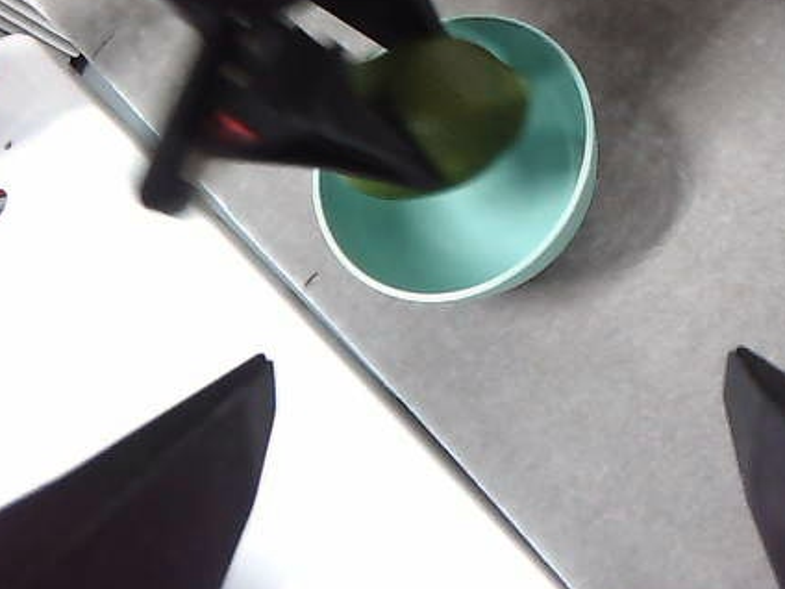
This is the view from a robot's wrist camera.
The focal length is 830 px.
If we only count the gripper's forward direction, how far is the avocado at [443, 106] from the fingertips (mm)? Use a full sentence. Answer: The axial distance from the jaws to the avocado at [443, 106] is 157 millimetres.
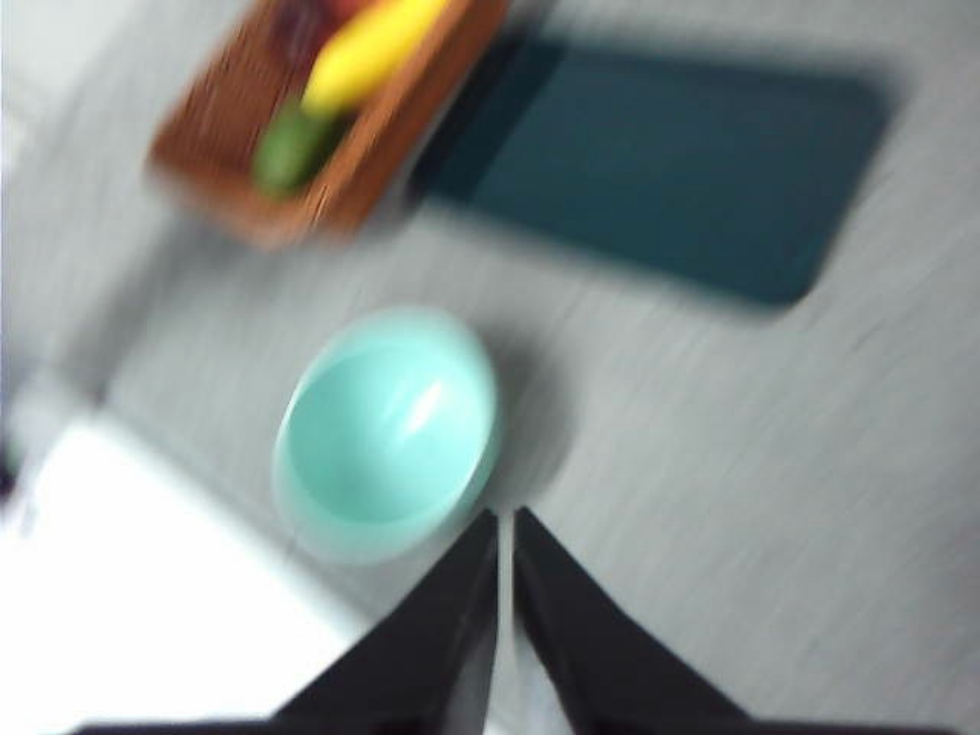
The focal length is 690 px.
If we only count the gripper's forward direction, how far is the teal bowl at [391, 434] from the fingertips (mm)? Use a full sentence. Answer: The axial distance from the jaws to the teal bowl at [391, 434] is 256 millimetres.
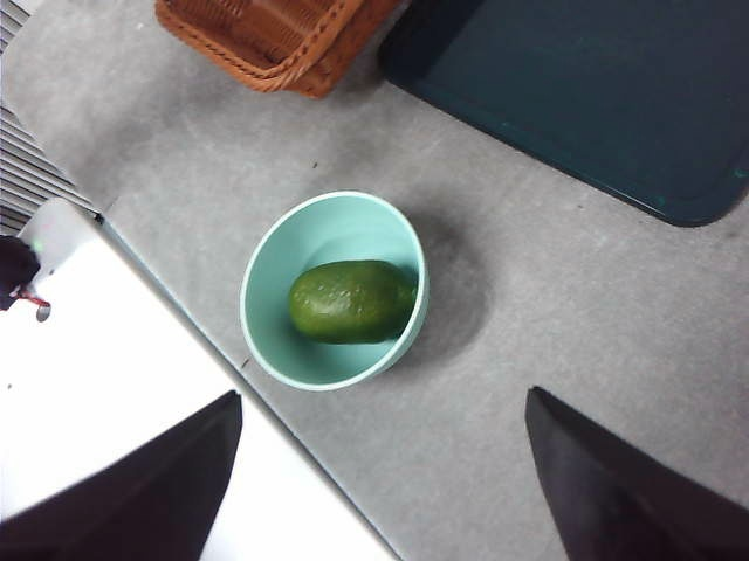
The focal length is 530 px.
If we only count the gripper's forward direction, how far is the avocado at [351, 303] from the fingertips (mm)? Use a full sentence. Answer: The axial distance from the jaws to the avocado at [351, 303] is 173 millimetres.
